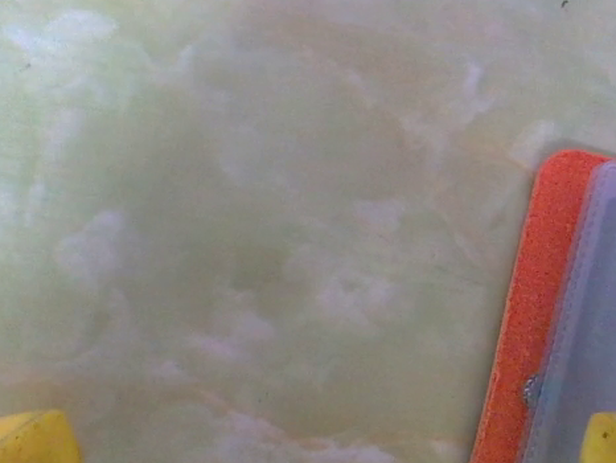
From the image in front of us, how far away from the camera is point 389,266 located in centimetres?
10.5

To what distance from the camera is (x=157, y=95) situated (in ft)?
0.33

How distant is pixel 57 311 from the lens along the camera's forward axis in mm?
95

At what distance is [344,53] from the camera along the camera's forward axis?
0.11 meters

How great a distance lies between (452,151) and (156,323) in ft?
0.23

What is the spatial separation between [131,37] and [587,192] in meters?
0.10

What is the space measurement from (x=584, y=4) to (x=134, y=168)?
105mm

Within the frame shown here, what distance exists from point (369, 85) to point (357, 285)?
0.135 feet

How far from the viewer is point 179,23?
103 millimetres

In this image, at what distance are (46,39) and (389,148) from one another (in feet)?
0.23

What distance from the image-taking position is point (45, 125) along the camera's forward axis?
0.320 feet

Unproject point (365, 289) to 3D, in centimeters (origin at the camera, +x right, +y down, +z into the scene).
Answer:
(1.2, 1.2, 10.4)

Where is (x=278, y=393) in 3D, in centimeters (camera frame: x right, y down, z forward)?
(-0.6, 3.1, 10.0)

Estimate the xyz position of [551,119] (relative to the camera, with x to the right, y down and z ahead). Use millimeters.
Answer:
(54, -25, 113)

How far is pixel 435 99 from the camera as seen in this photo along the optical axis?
0.11 m

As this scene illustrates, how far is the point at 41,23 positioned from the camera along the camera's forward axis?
0.10 m

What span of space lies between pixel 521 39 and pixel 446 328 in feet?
0.21

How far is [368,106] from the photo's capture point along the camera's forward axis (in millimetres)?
107
